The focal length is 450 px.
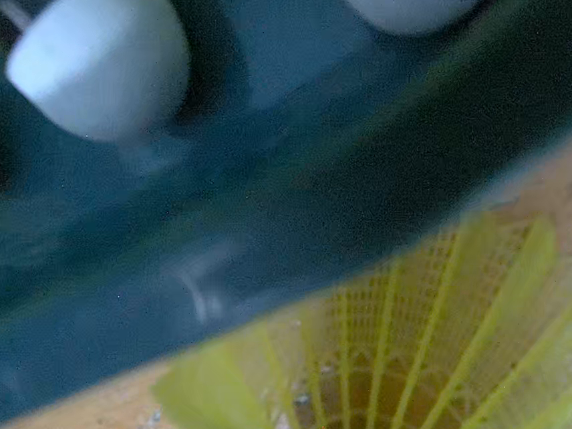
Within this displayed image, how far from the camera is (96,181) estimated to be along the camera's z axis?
99 millimetres

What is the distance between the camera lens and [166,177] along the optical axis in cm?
9.4

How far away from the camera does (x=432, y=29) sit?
2.66 inches

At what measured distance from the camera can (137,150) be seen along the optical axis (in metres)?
0.095

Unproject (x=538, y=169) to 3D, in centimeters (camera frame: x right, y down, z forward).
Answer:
(4.5, -0.7, 7.6)

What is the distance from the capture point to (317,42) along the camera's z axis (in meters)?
0.081

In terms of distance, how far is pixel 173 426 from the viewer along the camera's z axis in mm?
108

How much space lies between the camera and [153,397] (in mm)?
107

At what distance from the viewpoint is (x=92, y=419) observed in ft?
0.378

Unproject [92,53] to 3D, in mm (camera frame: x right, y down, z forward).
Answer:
(-27, -21, 70)

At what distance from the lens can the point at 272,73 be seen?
3.33 inches
